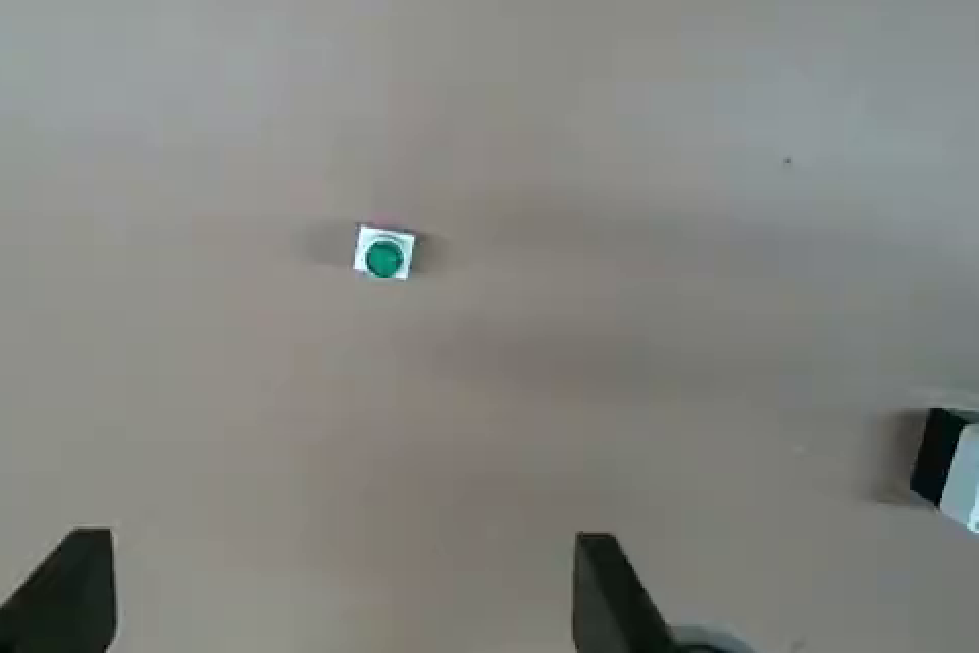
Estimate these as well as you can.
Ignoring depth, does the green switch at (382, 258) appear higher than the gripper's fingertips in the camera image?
yes

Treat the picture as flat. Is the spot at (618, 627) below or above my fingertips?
below

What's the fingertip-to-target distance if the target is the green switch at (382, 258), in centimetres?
35.8

